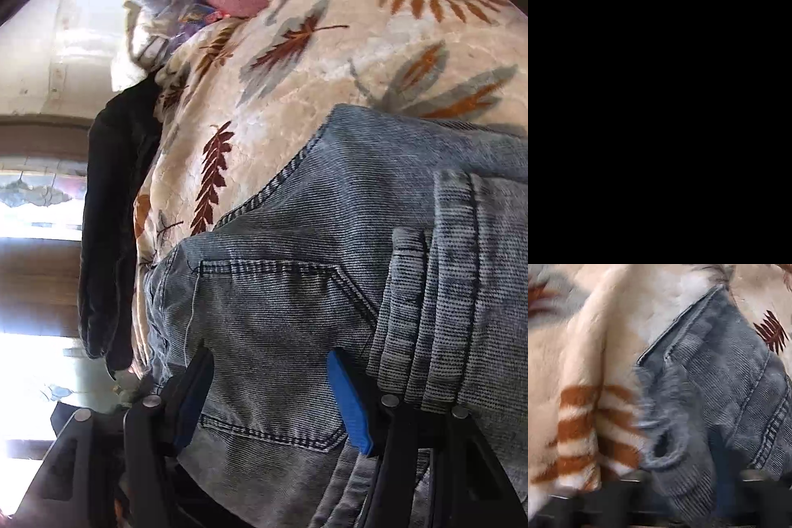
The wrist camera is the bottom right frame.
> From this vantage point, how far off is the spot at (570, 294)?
roughly 13.0 centimetres
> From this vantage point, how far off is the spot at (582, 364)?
roughly 11.2 centimetres
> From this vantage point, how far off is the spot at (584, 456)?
roughly 10.9 centimetres
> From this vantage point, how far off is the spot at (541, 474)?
roughly 10.9 centimetres
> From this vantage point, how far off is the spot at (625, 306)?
roughly 15.1 centimetres
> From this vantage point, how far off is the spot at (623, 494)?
roughly 8.0 centimetres
